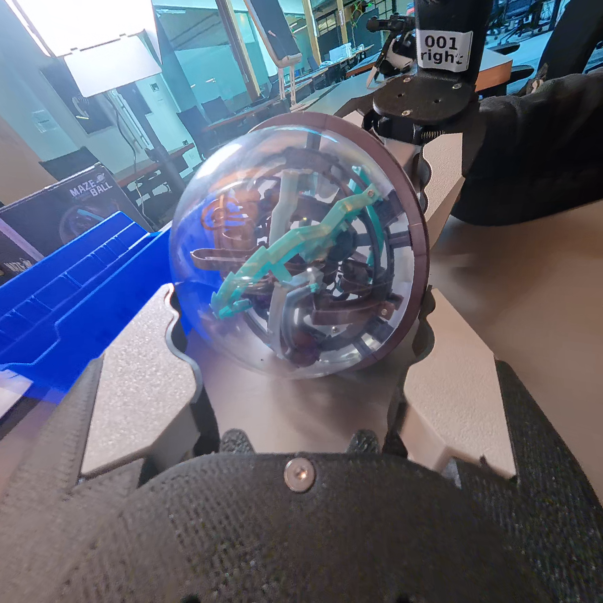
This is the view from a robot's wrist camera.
Operator: How much distance lies between the point at (187, 119) and the point at (71, 561), point to point, in m? Return JSON.
Robot: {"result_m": 4.69}
Operator: So how far away from us is the point at (35, 306) in this picture, in m? Return JSON.
Robot: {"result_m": 0.31}
Operator: Measure how far the point at (179, 39) and the point at (201, 343) are from each other. Measure in m. Return JSON.
Robot: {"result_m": 7.10}
Operator: Which one is closer up, the point at (179, 39) or the point at (33, 96)? Return JSON.
Robot: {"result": "point at (33, 96)"}
Operator: The point at (33, 96) is how far from the point at (35, 306), in m? Return JSON.
Robot: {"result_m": 5.30}
Operator: Hey, which is nearer the camera, the point at (71, 561) or the point at (187, 119)? Return JSON.
Robot: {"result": "point at (71, 561)"}
Operator: camera to the point at (82, 151) distance pls
Measure in m. Return JSON.
Robot: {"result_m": 2.15}
Operator: What depth would a depth sensor at the camera report for the point at (201, 343), in m? Return JSON.
Robot: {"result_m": 0.27}
